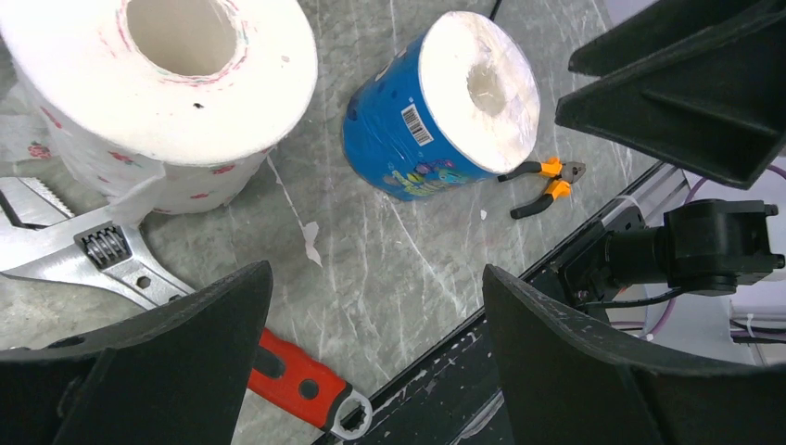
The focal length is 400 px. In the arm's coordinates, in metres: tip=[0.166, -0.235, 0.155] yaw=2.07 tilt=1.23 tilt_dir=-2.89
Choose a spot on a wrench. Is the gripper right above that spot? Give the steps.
Wrench: at (112, 254)
Going straight down, the gripper lands at: (263, 297)
Offset right in the image ≈ -0.087 m
Offset up in the image ≈ 0.018 m
Image right, in the arm's axes = (cos(yaw), sin(yaw)) = (cos(2.07), sin(2.07)) = (-0.479, 0.878)
Image up, in the arm's axes = (-sin(yaw), cos(yaw)) = (-0.878, -0.479)
Move = offset right · image right + offset up · image up = -0.087 · (-0.479, 0.878) + 0.018 · (-0.878, -0.479) = (0.026, -0.085) m
Goal = tip + move = (0.166, -0.235) + (0.026, -0.085) = (0.192, -0.320) m
Distance to move = √(0.026² + (-0.085)²) = 0.089 m
Lined up (within 0.02 m)? 0.089 ≥ 0.02, so no
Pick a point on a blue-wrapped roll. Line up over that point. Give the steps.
Blue-wrapped roll: at (440, 107)
Going straight down, the gripper lands at: (263, 297)
Offset right in the image ≈ 0.063 m
Offset up in the image ≈ 0.108 m
Image right, in the arm's axes = (cos(yaw), sin(yaw)) = (cos(2.07), sin(2.07)) = (-0.479, 0.878)
Image up, in the arm's axes = (-sin(yaw), cos(yaw)) = (-0.878, -0.479)
Move = offset right · image right + offset up · image up = 0.063 · (-0.479, 0.878) + 0.108 · (-0.878, -0.479) = (-0.125, 0.004) m
Goal = tip + move = (0.166, -0.235) + (-0.125, 0.004) = (0.041, -0.231) m
Distance to move = √((-0.125)² + 0.004²) = 0.125 m
Lined up before moving (within 0.02 m)? 0.125 ≥ 0.02, so no
